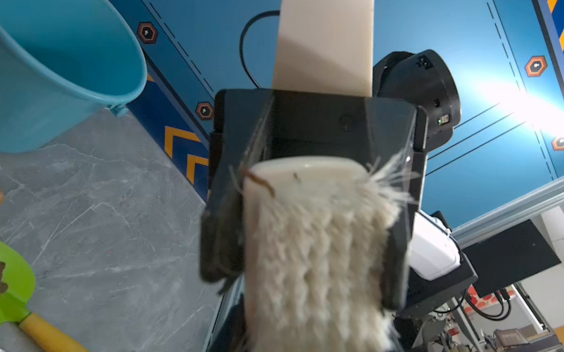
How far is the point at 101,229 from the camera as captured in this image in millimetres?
528

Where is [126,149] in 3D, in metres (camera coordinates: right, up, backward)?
(-0.301, 0.053, -0.642)

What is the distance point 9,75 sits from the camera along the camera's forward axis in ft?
1.123

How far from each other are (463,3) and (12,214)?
803 millimetres

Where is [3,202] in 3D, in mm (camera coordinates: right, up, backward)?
(-347, -28, -430)

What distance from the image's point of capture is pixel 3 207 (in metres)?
0.428

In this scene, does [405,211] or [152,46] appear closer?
[405,211]

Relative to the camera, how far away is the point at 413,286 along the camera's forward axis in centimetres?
40.1

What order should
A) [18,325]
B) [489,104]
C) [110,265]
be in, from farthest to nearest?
[489,104], [110,265], [18,325]

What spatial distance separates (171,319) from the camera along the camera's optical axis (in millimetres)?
570

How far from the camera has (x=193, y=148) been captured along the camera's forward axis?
2.627 feet

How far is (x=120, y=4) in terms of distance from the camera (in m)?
0.663

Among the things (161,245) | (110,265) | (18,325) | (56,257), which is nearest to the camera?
(18,325)

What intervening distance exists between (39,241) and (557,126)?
0.993m

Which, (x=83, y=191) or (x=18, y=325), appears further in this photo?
(x=83, y=191)

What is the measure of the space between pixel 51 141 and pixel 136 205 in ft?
0.533

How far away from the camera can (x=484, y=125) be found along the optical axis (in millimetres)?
685

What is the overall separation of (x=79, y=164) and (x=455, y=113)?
55.8cm

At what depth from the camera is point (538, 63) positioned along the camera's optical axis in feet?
2.008

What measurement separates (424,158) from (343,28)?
6.3cm

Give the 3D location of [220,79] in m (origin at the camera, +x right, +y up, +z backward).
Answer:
(-0.139, 0.210, -0.719)

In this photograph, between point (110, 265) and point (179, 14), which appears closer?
point (110, 265)

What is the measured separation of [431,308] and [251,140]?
41.1 cm
